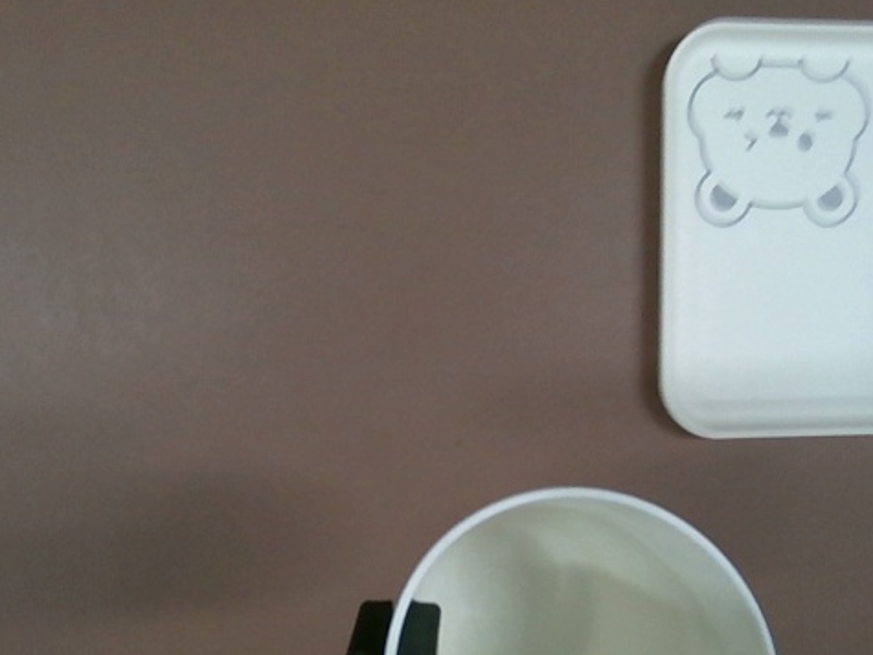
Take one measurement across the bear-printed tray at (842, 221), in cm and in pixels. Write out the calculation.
Real size: about 22.4 cm
Opposite edges: (841, 22), (841, 433)
Size in the image = 433 - 22 = 411 px
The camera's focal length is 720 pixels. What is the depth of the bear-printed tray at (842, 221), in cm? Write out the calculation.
Depth = focal length * real size / size in the image = 720 * 22.4 / 411 = 39.2 cm
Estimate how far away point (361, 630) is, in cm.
14.7
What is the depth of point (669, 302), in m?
0.39
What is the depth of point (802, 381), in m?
0.40
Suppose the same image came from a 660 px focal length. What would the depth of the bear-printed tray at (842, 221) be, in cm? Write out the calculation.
Depth = focal length * real size / size in the image = 660 * 22.4 / 411 = 36.0 cm
